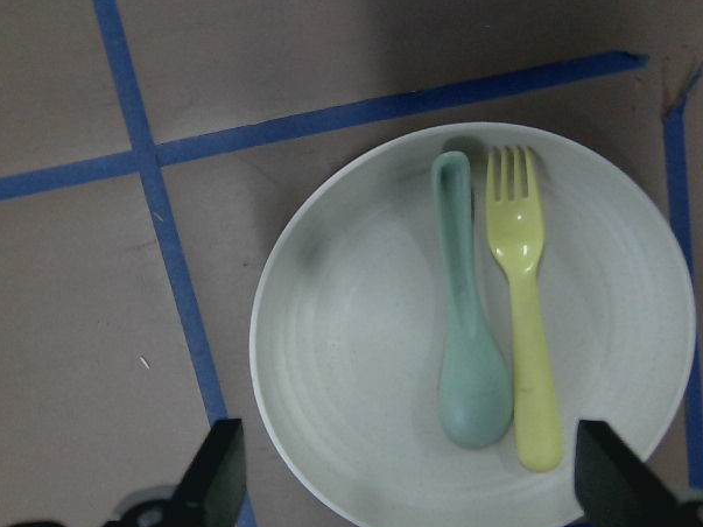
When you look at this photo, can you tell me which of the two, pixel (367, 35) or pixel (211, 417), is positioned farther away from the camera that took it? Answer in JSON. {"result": "pixel (211, 417)"}
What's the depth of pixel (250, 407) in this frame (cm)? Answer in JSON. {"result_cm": 28.4}
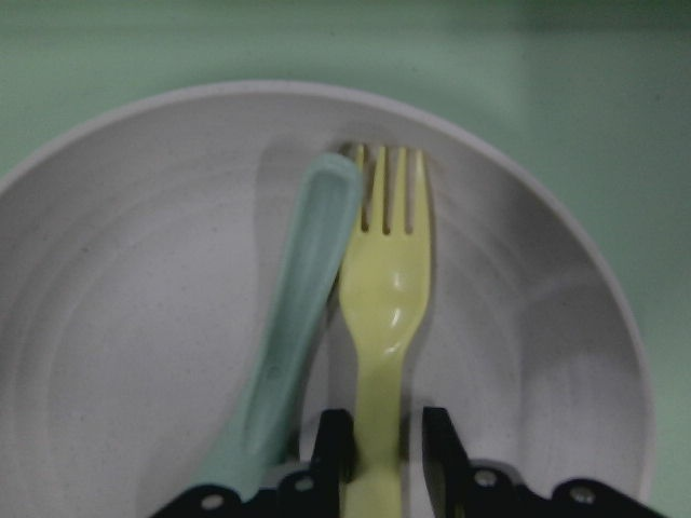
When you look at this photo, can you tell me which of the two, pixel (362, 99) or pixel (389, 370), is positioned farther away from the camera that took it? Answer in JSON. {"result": "pixel (389, 370)"}
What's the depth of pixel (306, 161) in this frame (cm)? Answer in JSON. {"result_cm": 13.5}
